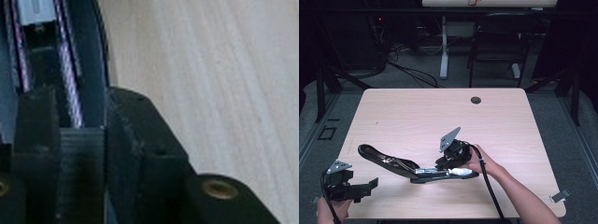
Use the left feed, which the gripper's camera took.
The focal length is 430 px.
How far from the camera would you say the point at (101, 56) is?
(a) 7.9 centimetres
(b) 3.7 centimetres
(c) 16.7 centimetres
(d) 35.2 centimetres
c
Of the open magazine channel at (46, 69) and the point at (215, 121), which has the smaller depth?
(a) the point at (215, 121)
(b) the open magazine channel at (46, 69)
b
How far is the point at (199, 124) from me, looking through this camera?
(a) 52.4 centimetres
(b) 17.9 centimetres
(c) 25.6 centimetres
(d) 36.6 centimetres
b
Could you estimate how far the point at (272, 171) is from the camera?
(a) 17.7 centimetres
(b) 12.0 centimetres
a
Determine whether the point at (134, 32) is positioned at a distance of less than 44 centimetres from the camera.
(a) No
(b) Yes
b
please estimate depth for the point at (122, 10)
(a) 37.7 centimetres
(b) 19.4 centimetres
b
